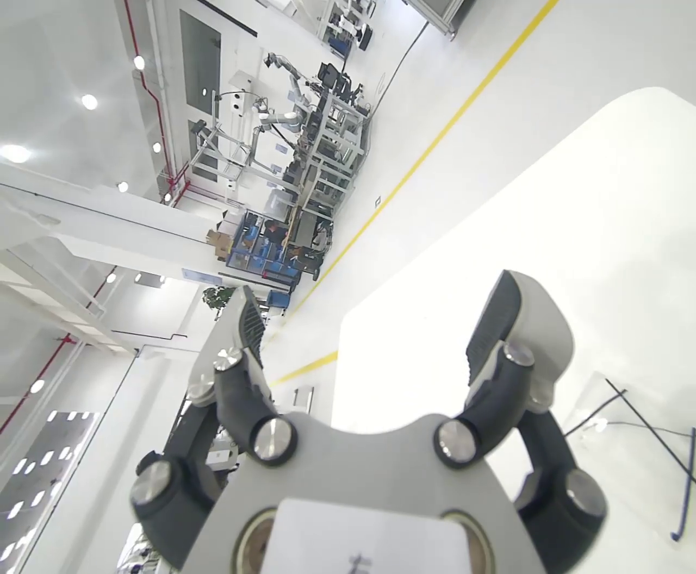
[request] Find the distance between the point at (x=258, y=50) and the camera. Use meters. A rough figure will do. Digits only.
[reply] 4.58
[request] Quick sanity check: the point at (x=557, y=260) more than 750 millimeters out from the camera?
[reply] no
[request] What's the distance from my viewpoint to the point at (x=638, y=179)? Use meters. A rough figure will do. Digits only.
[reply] 0.30
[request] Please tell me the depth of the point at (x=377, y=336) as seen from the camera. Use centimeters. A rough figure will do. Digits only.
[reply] 73
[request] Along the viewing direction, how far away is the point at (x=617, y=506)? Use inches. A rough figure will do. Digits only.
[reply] 9
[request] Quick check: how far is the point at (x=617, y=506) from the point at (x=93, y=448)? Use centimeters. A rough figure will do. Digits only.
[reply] 812
